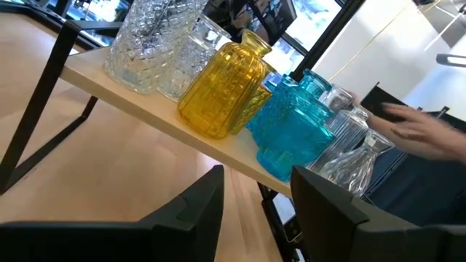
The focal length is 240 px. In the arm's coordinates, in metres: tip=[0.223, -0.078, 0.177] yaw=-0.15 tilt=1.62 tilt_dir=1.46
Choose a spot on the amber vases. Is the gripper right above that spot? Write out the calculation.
Amber vases: at (222, 90)
Going straight down, the gripper lands: below the picture
Offset right in the picture ≈ -0.033 m
Offset up in the picture ≈ 0.149 m
Picture right, in the arm's axes = (cos(yaw), sin(yaw)) = (cos(-0.15), sin(-0.15)) = (0.989, -0.149)
Picture up, in the arm's axes = (-sin(yaw), cos(yaw)) = (0.149, 0.989)
Move = offset right × picture right + offset up × picture up = -0.033 × (0.989, -0.149) + 0.149 × (0.149, 0.989) = (-0.010, 0.152) m
New position = tip + move = (0.223, -0.078) + (-0.010, 0.152) = (0.213, 0.074) m
Length of the move = √((-0.010)² + 0.152²) = 0.152 m
Lined up (within 0.02 m)? 0.152 ≥ 0.02, so no
